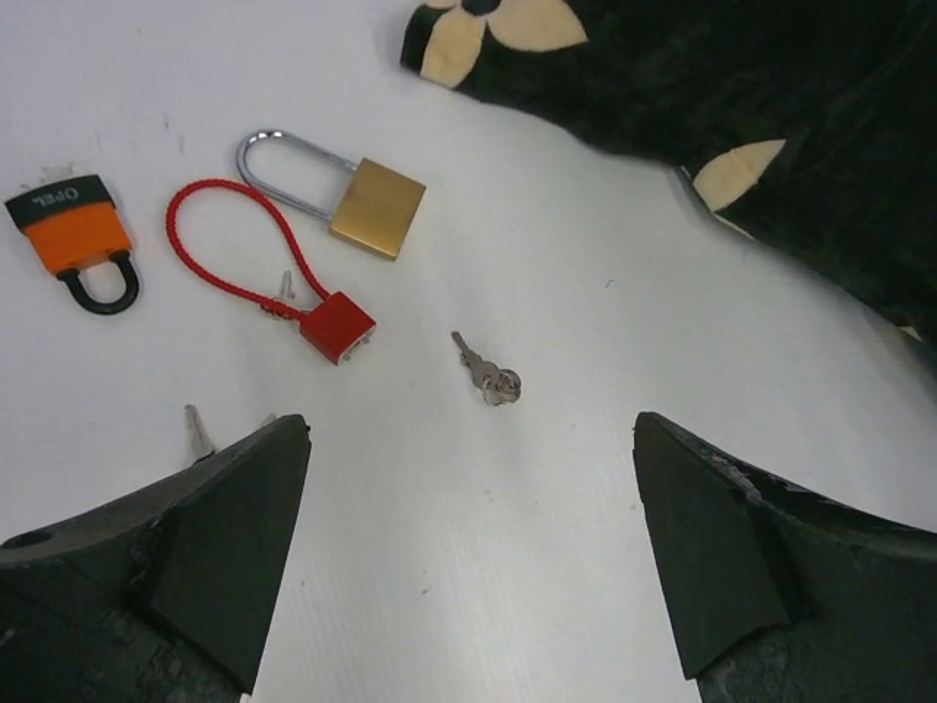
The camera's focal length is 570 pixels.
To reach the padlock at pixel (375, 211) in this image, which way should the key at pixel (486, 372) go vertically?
up

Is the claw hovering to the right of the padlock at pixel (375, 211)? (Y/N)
Y

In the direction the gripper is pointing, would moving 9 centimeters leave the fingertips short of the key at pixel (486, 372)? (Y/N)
Y

